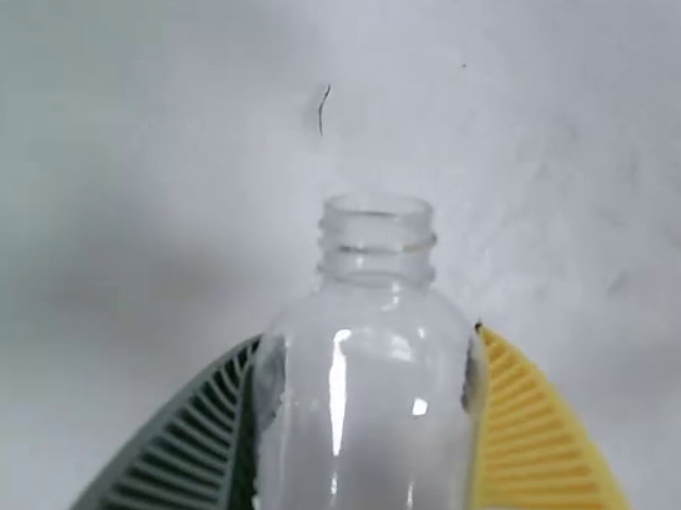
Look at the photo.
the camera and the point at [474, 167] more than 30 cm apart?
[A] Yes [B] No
[B]
